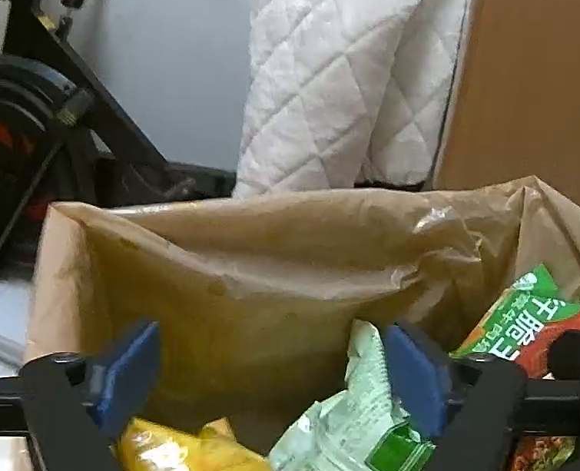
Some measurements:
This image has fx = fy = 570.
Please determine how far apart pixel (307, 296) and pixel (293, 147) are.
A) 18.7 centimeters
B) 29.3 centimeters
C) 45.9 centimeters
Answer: C)
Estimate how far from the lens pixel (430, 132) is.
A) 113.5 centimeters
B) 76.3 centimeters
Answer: B)
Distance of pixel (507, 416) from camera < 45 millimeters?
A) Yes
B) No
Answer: B)
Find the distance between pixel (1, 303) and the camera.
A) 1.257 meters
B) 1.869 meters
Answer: A)
